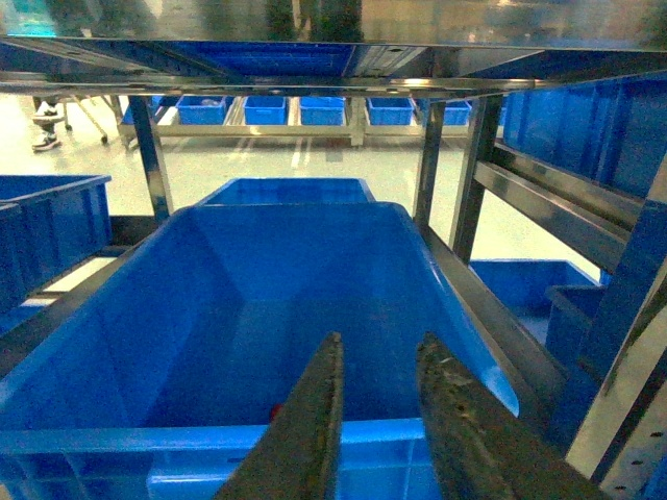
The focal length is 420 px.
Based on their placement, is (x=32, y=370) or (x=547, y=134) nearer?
(x=32, y=370)

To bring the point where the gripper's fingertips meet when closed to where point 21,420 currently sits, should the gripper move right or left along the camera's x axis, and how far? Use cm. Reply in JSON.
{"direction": "left", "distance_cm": 21.3}

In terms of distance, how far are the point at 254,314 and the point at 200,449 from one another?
17.26 inches

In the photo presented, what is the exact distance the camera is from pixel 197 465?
237 mm

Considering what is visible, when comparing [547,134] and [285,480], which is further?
[547,134]

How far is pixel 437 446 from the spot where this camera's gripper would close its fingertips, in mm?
26

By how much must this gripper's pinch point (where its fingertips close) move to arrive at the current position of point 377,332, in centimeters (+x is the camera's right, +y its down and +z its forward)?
(4.7, 8.3, 50.6)

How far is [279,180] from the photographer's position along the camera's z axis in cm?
108.9

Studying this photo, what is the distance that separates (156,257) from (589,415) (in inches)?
18.85

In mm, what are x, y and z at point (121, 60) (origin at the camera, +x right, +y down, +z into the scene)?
(-187, -172, 359)

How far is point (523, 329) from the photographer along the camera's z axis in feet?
1.869

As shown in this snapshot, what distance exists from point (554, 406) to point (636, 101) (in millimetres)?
423

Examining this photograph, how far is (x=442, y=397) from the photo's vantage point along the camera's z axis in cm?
7.8

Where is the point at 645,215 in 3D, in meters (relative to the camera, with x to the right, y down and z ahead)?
(0.223, -0.033, 0.302)

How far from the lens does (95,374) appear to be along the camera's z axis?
13.81 inches

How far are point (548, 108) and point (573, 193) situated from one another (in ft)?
0.889

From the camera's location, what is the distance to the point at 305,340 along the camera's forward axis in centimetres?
59.7

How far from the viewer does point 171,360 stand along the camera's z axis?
526 millimetres

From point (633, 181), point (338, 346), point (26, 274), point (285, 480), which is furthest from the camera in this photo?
point (26, 274)

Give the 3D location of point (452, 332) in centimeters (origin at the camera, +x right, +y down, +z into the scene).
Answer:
(9.3, 5.9, 34.1)

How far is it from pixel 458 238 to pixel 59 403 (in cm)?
90.0

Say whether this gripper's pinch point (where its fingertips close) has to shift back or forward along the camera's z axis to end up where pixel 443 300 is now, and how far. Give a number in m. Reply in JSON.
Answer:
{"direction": "forward", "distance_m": 0.270}

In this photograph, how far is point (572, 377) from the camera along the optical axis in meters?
0.393

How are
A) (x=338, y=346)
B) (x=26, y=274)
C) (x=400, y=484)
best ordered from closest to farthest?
(x=338, y=346)
(x=400, y=484)
(x=26, y=274)

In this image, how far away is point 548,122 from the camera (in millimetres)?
825
